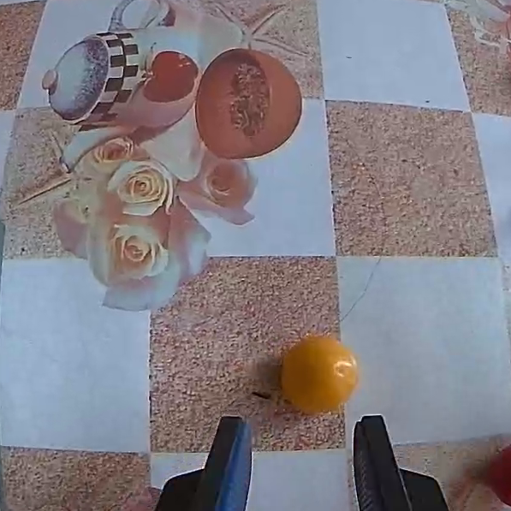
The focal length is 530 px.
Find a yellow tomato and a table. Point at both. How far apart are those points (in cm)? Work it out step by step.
Yellow tomato: at (319, 373), depth ≈ 15.7 cm
Table: at (383, 192), depth ≈ 19.5 cm
Offset across the image ≈ 6.7 cm
Depth offset = 19.5 − 15.7 = 3.8 cm
Distance = √(offset across the image² + depth offset²) = √(6.7² + 3.8²) = 7.7 cm
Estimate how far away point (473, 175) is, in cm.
20.2
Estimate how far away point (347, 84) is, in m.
0.206
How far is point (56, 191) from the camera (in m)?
0.180
